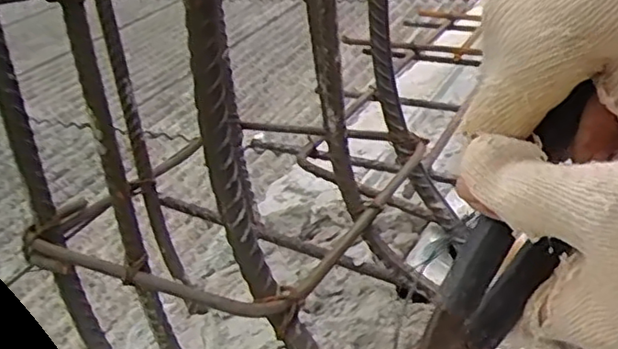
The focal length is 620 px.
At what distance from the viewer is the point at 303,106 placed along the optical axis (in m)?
2.427

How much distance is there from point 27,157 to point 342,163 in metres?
0.176

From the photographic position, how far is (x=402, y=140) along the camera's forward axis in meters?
0.423

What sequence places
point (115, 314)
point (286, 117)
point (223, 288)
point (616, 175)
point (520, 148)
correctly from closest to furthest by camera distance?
1. point (616, 175)
2. point (520, 148)
3. point (223, 288)
4. point (115, 314)
5. point (286, 117)

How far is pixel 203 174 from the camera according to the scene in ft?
7.041

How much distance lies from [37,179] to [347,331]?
19.6cm

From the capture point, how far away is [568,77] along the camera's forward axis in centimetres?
24.6

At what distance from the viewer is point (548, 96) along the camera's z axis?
25.0cm

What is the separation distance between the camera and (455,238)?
0.428 meters

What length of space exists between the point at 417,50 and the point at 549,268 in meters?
0.519

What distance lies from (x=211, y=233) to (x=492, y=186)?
1.553m

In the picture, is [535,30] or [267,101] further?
[267,101]

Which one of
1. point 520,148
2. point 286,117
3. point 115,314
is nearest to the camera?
point 520,148

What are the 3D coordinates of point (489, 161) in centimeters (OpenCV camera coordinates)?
(7.5, -0.6, 25.8)

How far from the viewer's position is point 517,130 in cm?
26.1

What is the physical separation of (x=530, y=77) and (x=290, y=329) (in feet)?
0.505

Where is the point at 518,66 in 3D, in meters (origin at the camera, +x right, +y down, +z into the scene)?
(0.084, -0.043, 0.248)

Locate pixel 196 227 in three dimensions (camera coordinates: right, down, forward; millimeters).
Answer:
(-325, 153, 1791)

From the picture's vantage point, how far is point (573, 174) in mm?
236

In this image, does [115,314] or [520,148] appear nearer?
[520,148]

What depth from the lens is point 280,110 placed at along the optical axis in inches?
95.55

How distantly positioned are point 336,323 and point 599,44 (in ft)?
0.708

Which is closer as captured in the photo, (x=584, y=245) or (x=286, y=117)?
(x=584, y=245)
